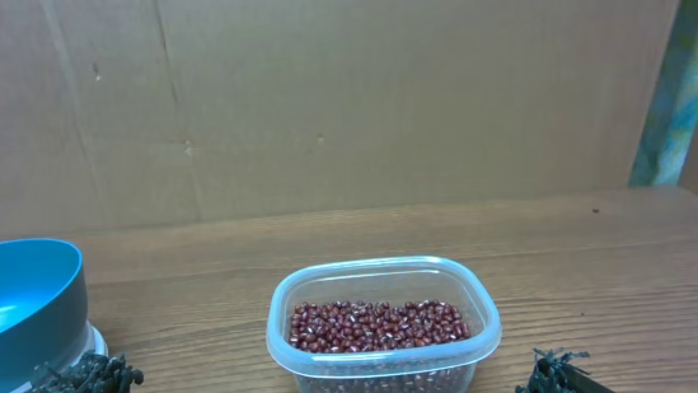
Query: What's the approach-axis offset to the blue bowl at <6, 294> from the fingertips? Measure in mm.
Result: Approximately 236 millimeters.
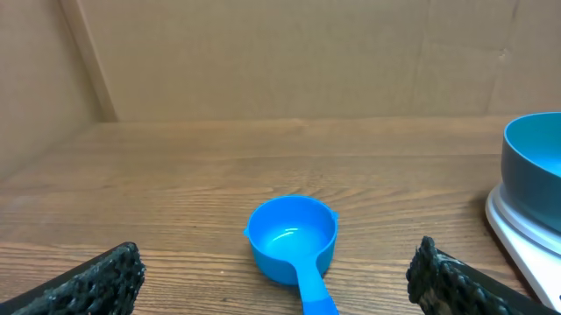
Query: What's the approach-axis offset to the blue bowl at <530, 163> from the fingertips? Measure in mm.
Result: Approximately 145 millimeters.
